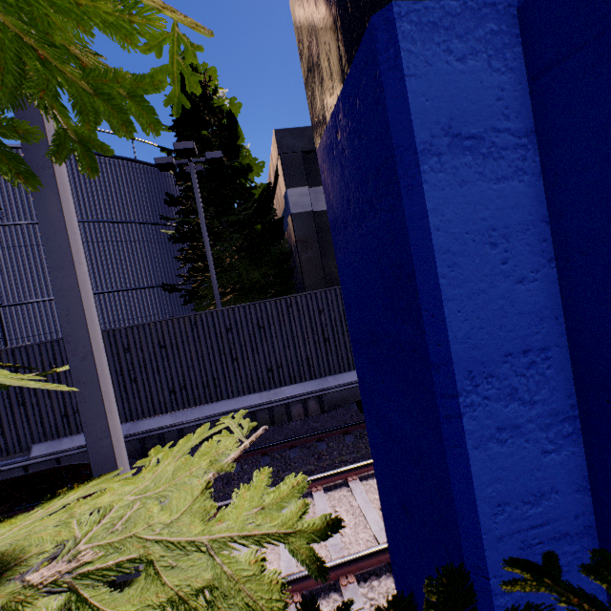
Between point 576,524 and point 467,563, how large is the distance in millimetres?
420

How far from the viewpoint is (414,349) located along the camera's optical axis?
114 cm

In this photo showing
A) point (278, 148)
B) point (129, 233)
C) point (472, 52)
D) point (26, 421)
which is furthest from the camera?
point (129, 233)

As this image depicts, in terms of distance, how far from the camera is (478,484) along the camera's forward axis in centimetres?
103

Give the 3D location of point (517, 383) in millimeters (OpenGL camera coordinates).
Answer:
(730, -267, -1050)

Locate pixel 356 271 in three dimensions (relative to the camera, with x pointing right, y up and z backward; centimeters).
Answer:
(27, 18, -159)

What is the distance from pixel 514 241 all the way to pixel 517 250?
36mm

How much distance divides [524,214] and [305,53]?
1506 mm

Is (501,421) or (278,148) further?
(278,148)

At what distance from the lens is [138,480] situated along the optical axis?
1.86 meters

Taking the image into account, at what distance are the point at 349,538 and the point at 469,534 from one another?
5018 mm

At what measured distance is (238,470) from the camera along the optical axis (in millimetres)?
7789

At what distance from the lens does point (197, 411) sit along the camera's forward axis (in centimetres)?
779

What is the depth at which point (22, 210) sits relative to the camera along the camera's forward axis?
12.1 m

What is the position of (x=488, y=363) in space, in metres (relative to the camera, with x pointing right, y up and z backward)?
(0.62, -0.19, -1.03)

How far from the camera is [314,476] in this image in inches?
251

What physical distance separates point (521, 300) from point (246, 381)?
7698mm

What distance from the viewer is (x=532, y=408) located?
1060mm

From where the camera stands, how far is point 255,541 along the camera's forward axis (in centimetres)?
133

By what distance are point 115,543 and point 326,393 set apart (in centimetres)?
712

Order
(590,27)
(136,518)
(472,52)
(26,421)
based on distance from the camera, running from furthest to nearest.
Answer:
(26,421) > (136,518) > (472,52) > (590,27)

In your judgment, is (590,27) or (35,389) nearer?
(590,27)

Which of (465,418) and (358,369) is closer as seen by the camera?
(465,418)
